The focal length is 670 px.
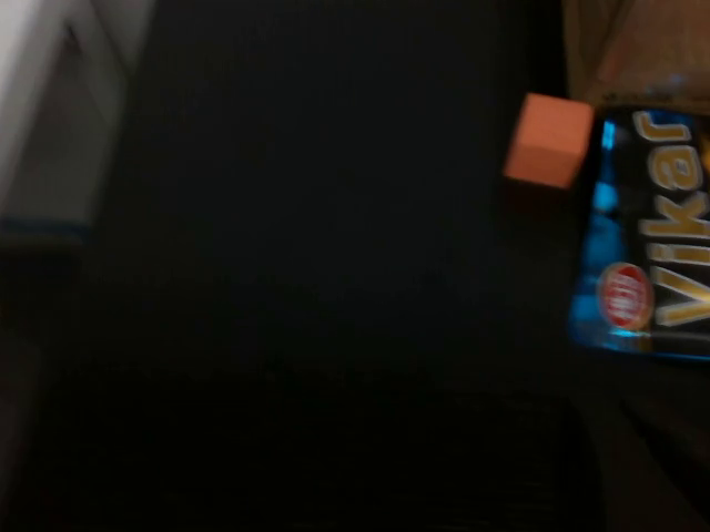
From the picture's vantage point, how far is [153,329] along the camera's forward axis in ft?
1.239

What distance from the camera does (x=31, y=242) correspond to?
40.5cm

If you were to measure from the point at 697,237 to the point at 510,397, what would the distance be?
135 millimetres

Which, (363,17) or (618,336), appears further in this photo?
(363,17)

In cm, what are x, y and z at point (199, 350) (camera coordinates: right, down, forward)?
(-8.4, 4.2, 37.1)

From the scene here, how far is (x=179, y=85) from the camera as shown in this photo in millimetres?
450

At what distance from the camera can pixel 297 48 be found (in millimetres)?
460

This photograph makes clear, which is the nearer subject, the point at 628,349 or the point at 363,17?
the point at 628,349

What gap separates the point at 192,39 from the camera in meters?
0.467

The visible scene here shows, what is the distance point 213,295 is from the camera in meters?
0.385

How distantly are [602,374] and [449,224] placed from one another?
0.120 m

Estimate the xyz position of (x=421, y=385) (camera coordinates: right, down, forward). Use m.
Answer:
(0.038, 0.060, 0.361)

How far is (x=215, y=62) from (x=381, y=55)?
4.42 inches

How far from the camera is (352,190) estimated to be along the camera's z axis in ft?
1.353

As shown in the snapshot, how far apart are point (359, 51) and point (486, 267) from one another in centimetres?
17.9

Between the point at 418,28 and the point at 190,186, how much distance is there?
19.3 centimetres

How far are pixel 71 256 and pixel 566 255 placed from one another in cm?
29.0

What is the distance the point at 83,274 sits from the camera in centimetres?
39.4

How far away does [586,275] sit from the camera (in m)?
0.384

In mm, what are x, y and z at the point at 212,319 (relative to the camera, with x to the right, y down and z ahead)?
(-78, 26, 379)
